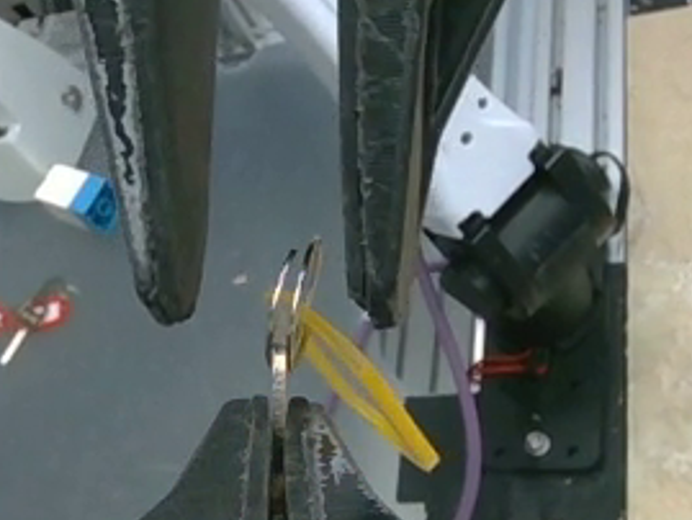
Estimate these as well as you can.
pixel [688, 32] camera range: 746 mm.
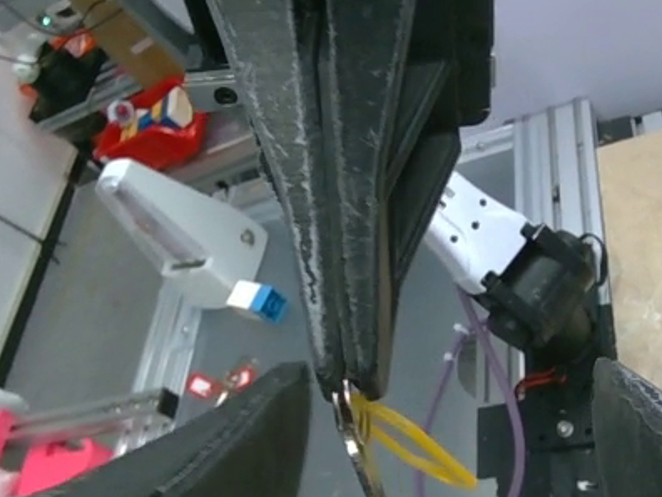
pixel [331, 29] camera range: 133 mm.
